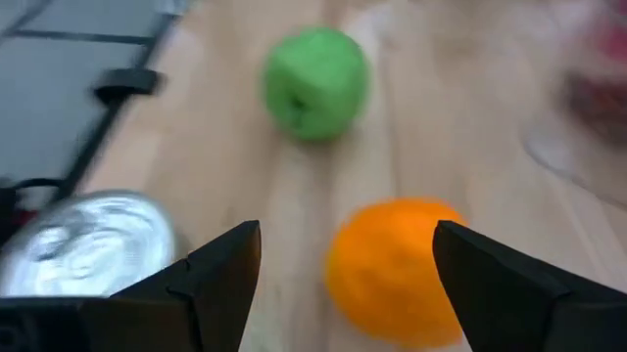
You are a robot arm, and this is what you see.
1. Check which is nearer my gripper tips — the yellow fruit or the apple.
The yellow fruit, it's closer.
